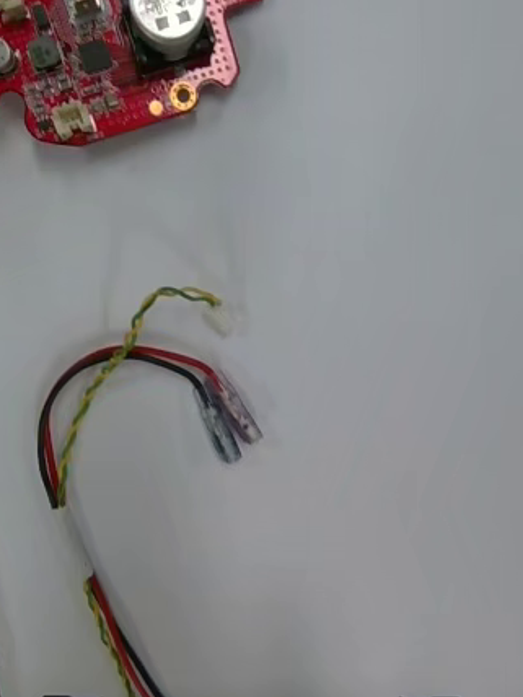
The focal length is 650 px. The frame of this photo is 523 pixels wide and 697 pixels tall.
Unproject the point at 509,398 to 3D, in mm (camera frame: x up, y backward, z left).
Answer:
(-14, -178, -69)

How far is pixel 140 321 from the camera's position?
0.566 feet

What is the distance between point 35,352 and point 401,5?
0.413ft

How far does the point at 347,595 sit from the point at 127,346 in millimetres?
100

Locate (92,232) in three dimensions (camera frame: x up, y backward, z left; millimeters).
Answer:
(30, -168, 44)

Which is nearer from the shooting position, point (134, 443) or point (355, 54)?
point (355, 54)

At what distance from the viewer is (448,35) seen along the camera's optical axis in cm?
15.9

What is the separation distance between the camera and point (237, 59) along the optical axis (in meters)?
0.16

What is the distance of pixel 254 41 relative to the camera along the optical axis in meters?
0.16

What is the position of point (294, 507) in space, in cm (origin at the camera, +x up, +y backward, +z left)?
(-4.6, -18.4, -0.9)

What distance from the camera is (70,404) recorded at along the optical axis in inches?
6.99

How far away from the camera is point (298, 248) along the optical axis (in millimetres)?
169

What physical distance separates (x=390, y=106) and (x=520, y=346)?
7.1cm

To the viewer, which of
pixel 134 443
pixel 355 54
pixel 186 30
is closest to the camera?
pixel 186 30

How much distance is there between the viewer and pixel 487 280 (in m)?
0.17

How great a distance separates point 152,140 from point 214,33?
28mm

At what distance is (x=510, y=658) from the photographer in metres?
0.20

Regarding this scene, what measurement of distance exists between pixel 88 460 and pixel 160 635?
0.06m

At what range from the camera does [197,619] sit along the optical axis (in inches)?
7.56

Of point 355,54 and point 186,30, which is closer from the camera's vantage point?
point 186,30

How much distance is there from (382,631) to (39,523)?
0.359ft

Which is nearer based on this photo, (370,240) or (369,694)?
(370,240)

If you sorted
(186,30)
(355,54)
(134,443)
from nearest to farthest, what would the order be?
1. (186,30)
2. (355,54)
3. (134,443)
